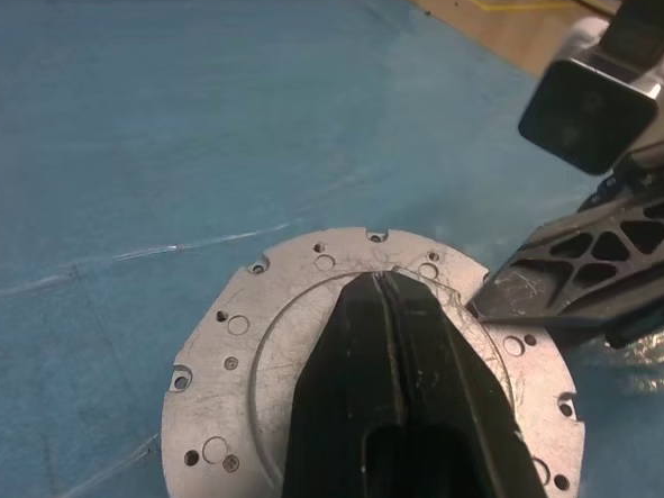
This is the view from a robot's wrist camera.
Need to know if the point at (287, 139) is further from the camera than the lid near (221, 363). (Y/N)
Y
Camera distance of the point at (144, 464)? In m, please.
0.114 m
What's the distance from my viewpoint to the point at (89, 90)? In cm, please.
22.1 cm
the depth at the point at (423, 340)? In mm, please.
68 mm
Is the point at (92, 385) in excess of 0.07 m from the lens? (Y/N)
Y
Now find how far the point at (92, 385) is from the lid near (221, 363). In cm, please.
5.3 cm
